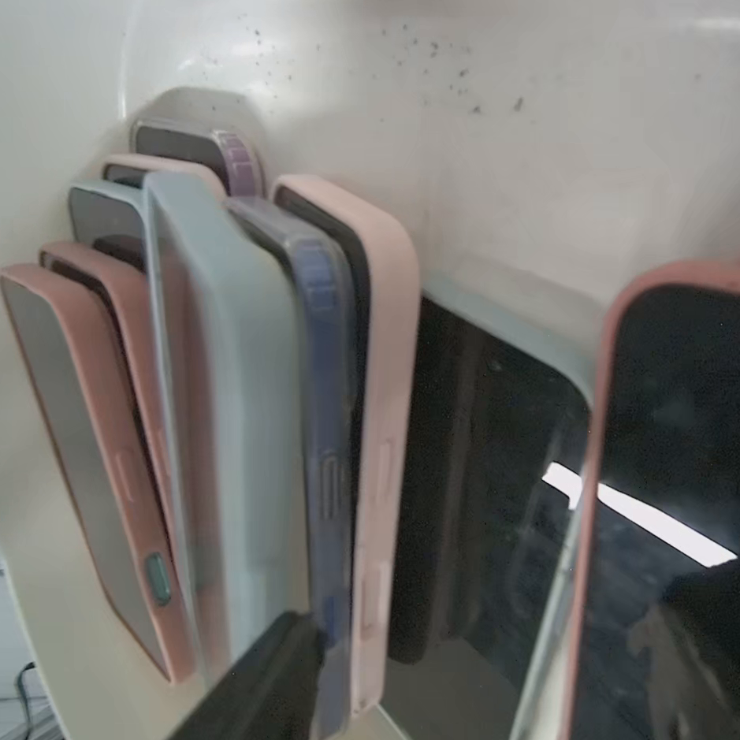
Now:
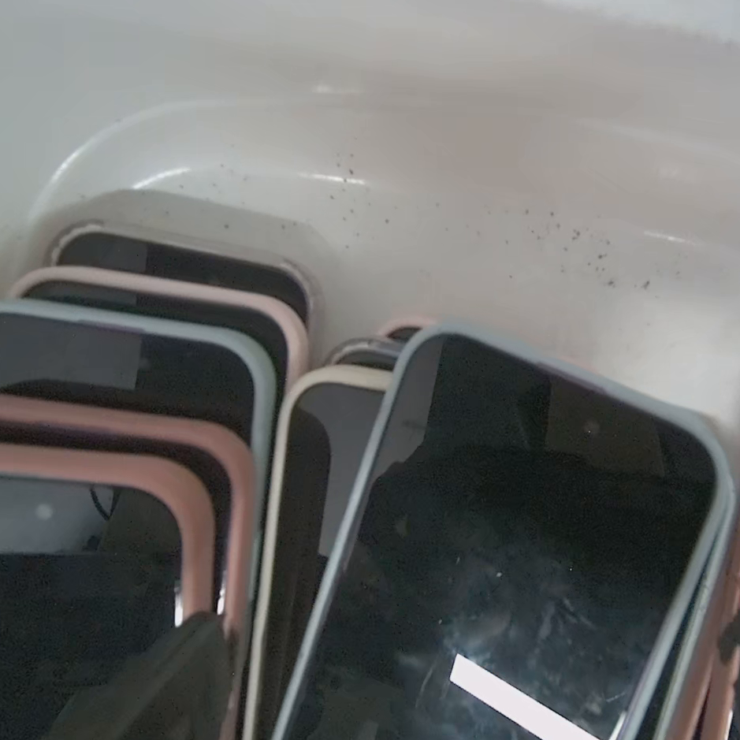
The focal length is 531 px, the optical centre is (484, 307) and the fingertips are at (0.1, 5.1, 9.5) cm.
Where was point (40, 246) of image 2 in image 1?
[128, 143]
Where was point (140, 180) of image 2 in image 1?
[173, 76]
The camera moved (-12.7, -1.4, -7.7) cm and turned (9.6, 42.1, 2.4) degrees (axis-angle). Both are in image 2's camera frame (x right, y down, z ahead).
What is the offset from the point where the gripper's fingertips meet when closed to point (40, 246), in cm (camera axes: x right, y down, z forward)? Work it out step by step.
In image 1: (128, 143)
Lens distortion: small
With the camera's turn undone = (128, 143) rotated by (-9.6, -42.1, -2.4) degrees = (-1478, 57)
Disparity in x = -1478 - 40 = -1518 px
Pixels from centre = -1478 - 484 = -1962 px
Depth = (focal length * move right - pixels from centre * move ahead) / disparity = (531 * (-12.7) - (-1962) * (-7.7)) / (-1518) = (-6743.7 - 15107.4) / (-1518) = -21851.1 / (-1518) = 14.4 cm
Right of the camera = (x - centre x) * depth / focal length = (40 - 484) * 14.4 / 531 = -12.0 cm
Down from the camera = (y - centre y) * depth / focal length = (246 - 307) * 14.4 / 531 = -1.7 cm
From the fingertips = (right, down, depth) - fingertips = (-12.0, -1.7, 14.4) - (0.1, 5.1, 9.5) = (-12.1, -6.8, 4.9) cm
Would closing now pinch that exact spot? no
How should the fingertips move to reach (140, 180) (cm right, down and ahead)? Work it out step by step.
In image 1: (173, 76)
Lens distortion: small
With the camera's turn undone = (173, 76) rotated by (-9.6, -42.1, -2.4) degrees = (-1043, -60)
Disparity in x = -1043 - 140 = -1183 px
Pixels from centre = -1043 - 484 = -1527 px
Depth = (focal length * move right - pixels from centre * move ahead) / disparity = (531 * (-12.7) - (-1527) * (-7.7)) / (-1183) = (-6743.7 - 11757.9) / (-1183) = -18501.6 / (-1183) = 15.6 cm
Right of the camera: about -10.1 cm
Down from the camera: about -3.5 cm
From the fingertips = (right, down, depth) - fingertips = (-10.1, -3.5, 15.6) - (0.1, 5.1, 9.5) = (-10.2, -8.6, 6.1) cm
Would closing now pinch that exact spot? no
